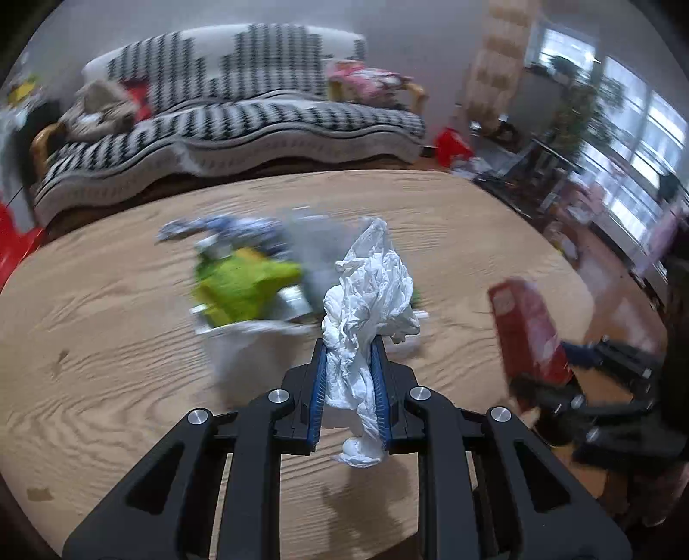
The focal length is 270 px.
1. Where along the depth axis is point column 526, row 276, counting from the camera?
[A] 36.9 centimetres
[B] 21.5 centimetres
[A]
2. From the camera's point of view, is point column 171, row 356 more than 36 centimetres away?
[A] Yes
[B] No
[B]
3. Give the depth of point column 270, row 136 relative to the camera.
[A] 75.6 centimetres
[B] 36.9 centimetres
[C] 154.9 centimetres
[A]
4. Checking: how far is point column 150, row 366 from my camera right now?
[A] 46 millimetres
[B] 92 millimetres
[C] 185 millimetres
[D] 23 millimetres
[C]
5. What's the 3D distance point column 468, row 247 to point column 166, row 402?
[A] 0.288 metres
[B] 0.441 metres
[B]
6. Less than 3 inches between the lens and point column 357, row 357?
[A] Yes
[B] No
[B]
